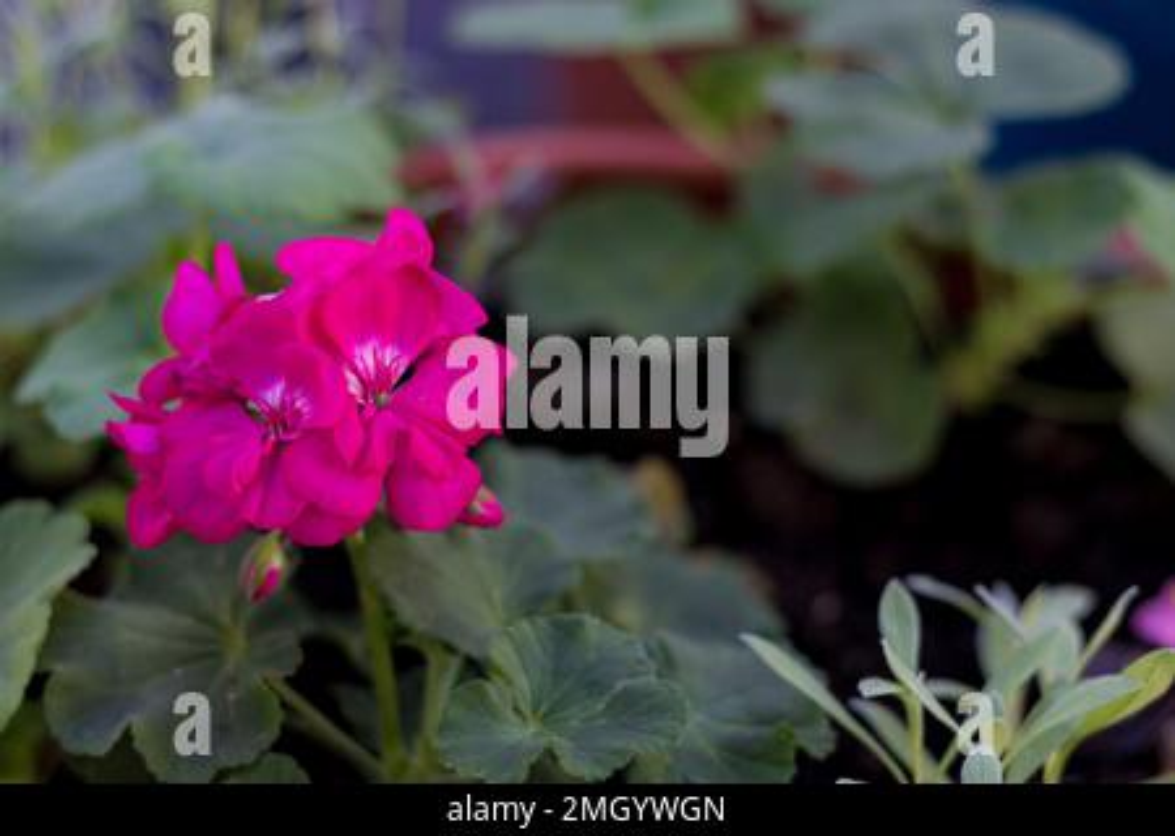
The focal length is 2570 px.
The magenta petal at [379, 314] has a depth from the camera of 568 mm.
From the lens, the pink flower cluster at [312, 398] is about 557 mm away.
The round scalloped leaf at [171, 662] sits 628 mm from the camera.
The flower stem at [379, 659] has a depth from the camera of 629 mm.
